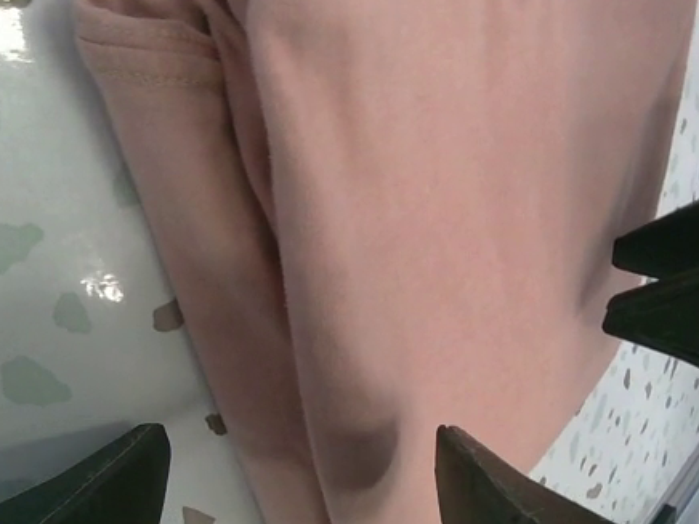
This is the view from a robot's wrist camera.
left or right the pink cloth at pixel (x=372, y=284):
right
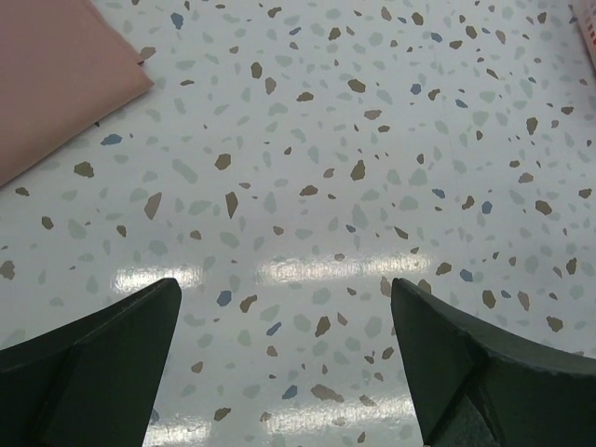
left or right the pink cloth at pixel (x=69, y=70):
left
